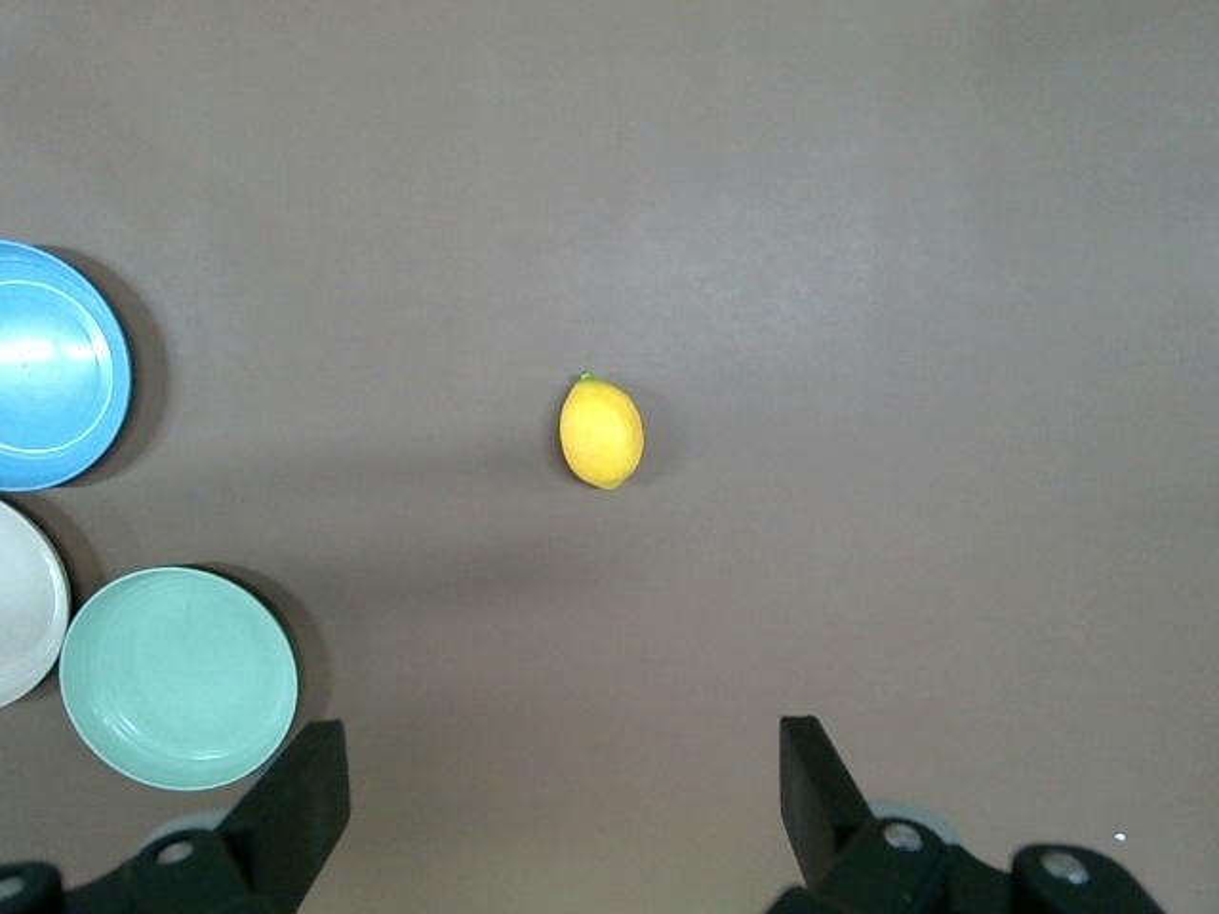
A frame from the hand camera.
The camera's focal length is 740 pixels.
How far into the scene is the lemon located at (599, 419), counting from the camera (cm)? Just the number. 55.6
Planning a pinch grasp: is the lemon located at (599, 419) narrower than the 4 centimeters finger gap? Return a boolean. false
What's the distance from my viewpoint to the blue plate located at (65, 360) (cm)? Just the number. 59.0
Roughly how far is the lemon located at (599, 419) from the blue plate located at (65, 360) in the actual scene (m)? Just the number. 0.436
